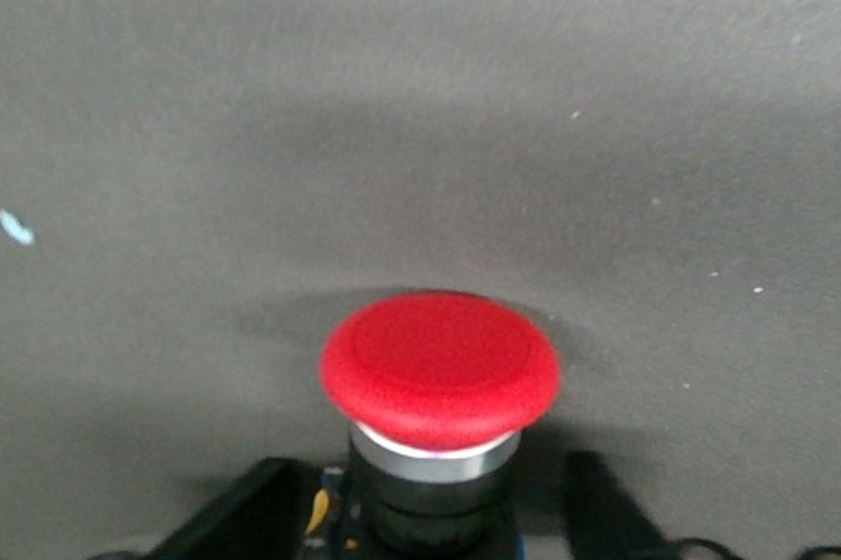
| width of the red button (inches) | 1.5 |
